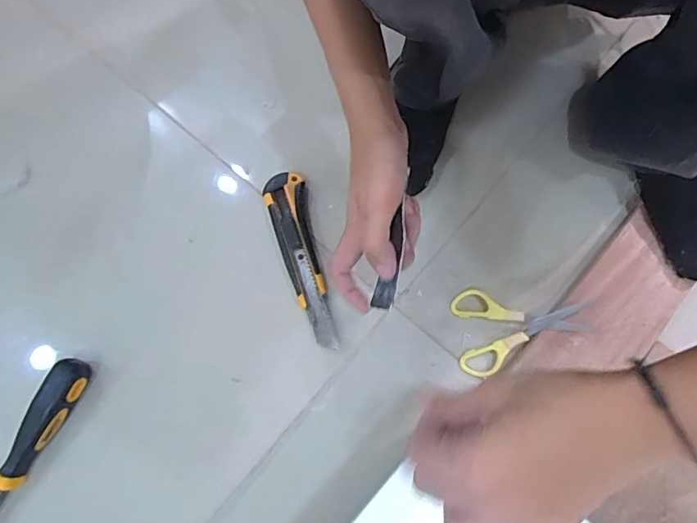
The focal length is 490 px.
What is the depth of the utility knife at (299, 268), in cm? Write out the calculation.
Edges: (280, 172), (319, 345)
Actual size parallel to the image plane ≈ 16.9 cm
Size in the image = √((319 - 280)² + (345 - 172)²) = 177 px
Distance from the camera = focal length × actual size / size in the image = 490 × 16.9 / 177 = 46.8 cm
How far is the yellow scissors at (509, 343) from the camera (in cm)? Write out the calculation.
Edges: (449, 309), (584, 327)
Actual size parallel to the image plane ≈ 12.5 cm
Size in the image = √((584 - 449)² + (327 - 309)²) = 136 px
Distance from the camera = focal length × actual size / size in the image = 490 × 12.5 / 136 = 45.0 cm
